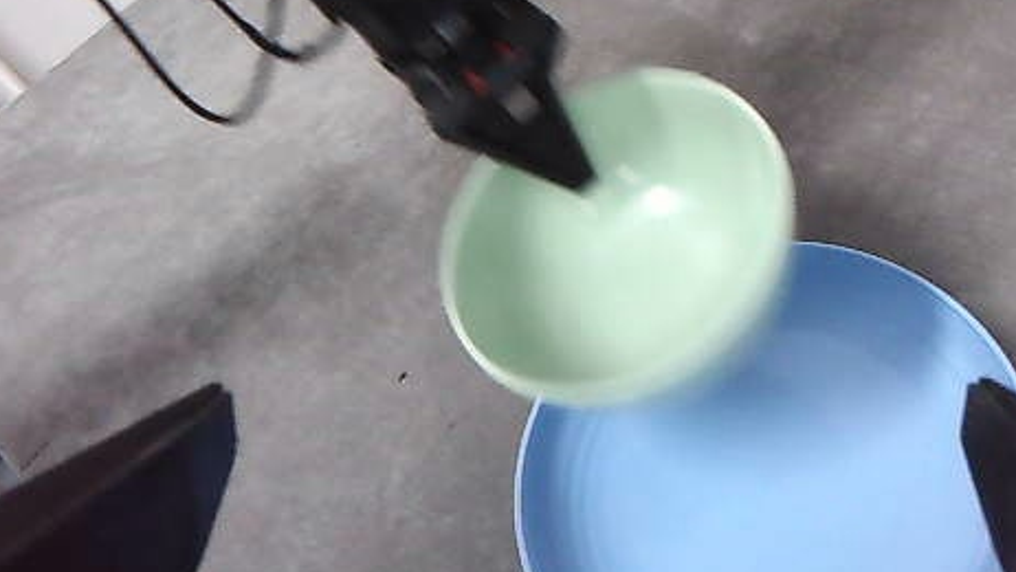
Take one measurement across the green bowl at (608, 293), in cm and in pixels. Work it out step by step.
True span ≈ 13.7 cm
Edge pixels: (471, 355), (773, 134)
Span in the image = √((773 - 471)² + (355 - 134)²) = 374 px
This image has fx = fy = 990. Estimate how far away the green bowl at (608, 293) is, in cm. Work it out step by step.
Distance = focal length · true span / span in the image = 990 · 13.7 / 374 = 36.3 cm
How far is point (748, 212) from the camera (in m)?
0.380
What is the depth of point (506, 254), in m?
0.405
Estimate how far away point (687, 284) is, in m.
0.393
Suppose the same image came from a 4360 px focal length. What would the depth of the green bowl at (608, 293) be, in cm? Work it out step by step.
Distance = focal length · true span / span in the image = 4360 · 13.7 / 374 = 159.7 cm
